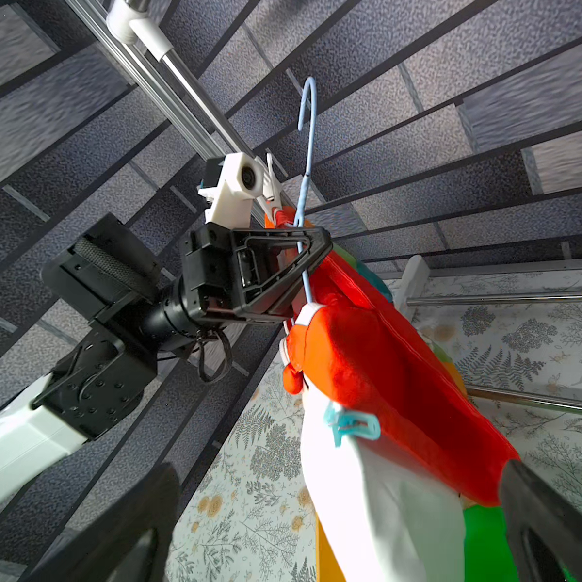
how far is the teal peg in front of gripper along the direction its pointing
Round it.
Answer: roughly 9cm
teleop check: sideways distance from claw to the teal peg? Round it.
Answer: right: 1cm
